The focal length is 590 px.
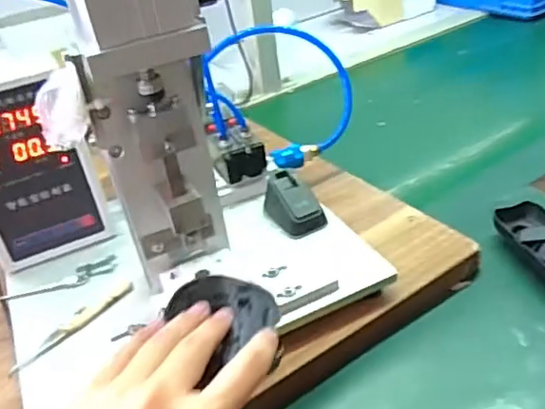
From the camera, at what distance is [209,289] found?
1.366 ft

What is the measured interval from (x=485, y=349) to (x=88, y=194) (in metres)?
0.385

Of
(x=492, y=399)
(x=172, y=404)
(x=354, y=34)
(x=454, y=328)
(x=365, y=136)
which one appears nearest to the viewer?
(x=172, y=404)

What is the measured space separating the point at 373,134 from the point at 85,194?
2.901 ft

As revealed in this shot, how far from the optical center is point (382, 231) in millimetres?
578

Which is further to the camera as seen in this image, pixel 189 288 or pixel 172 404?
pixel 189 288

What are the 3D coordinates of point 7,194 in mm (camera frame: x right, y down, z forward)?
(-237, -9, 539)

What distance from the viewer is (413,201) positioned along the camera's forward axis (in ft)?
2.345

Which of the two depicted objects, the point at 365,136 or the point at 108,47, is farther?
the point at 365,136

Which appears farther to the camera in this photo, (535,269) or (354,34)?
(354,34)

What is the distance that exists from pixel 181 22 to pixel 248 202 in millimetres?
302

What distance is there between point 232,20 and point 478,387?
2.369 feet

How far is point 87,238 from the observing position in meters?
0.592

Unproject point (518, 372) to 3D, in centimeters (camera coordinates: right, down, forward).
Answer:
(19.4, 13.2, 46.0)

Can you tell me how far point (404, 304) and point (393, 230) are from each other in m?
0.095

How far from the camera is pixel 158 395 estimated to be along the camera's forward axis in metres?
0.281

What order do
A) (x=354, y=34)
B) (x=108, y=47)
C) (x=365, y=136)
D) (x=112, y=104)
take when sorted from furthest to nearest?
1. (x=365, y=136)
2. (x=354, y=34)
3. (x=112, y=104)
4. (x=108, y=47)

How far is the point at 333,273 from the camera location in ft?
1.630

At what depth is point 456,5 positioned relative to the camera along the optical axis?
1274 mm

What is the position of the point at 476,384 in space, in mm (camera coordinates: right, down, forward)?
(158, 140, 454)

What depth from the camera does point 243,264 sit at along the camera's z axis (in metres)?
0.510

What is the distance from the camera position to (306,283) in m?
0.486

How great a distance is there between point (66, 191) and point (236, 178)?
166mm
